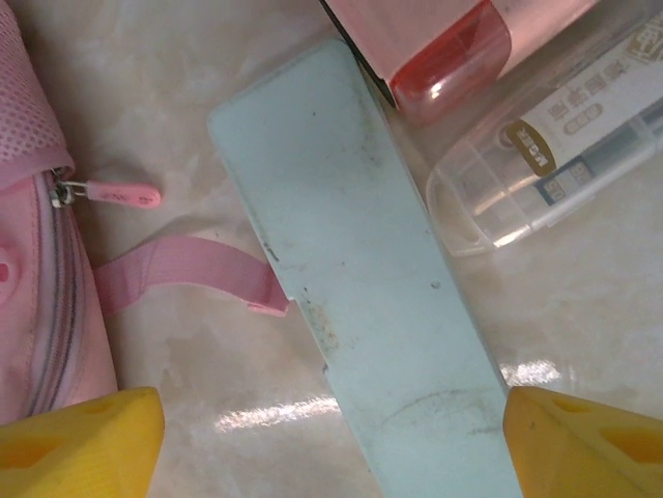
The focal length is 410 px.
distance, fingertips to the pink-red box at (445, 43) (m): 0.10
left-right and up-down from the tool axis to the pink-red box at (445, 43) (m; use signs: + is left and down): (-0.03, -0.08)
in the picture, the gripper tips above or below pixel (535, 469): above
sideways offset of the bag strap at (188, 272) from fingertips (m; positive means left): 0.07
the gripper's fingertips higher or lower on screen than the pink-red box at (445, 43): lower
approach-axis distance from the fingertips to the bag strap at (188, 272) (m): 0.11
